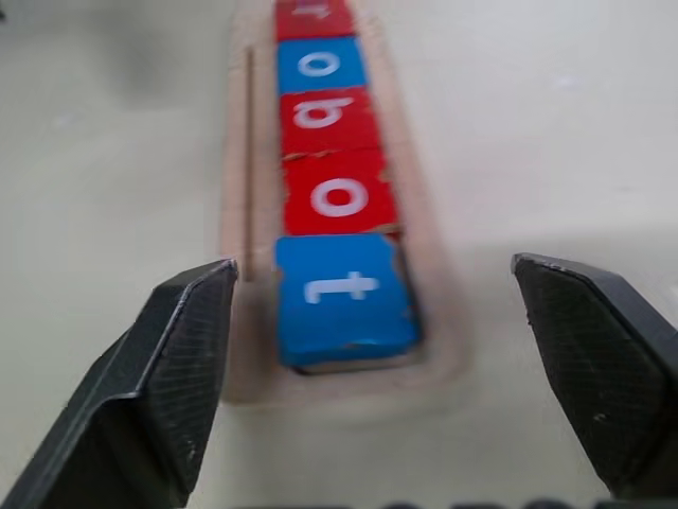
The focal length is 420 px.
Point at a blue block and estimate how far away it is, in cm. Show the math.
Position in the image: (344, 306)
Opposite edges: (278, 302), (407, 297)
Span in the image = √((407 - 278)² + (302 - 297)²) = 129 px
Physical span ≈ 3.0 cm
Distance = focal length × physical span / span in the image = 420 × 3.0 / 129 = 9.8 cm
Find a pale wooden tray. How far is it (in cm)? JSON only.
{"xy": [257, 381], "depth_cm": 9.8}
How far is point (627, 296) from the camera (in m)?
0.068
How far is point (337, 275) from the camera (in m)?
0.102
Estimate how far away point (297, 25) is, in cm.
16.8
